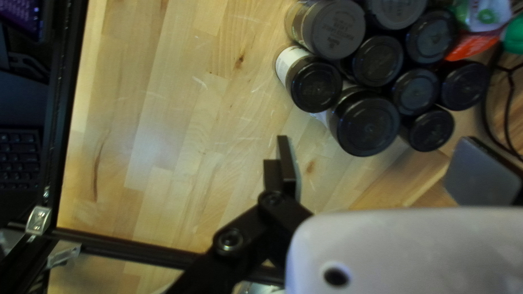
Operator: Distance, the keyboard at <19, 158> to the black-capped jars at <364, 124>?
(A) 619 millimeters (B) 867 millimeters
Robot: (A) 619 millimeters
Operator: Give me the width of the black-capped jars at <364, 124>, please.
(A) 58 millimeters (B) 30 millimeters (C) 114 millimeters (D) 15 millimeters
Robot: (A) 58 millimeters
Operator: Can you tell how far the keyboard at <19, 158> is from the camera?
(A) 541 millimeters (B) 262 millimeters (C) 2310 millimeters (D) 1118 millimeters
Robot: (A) 541 millimeters
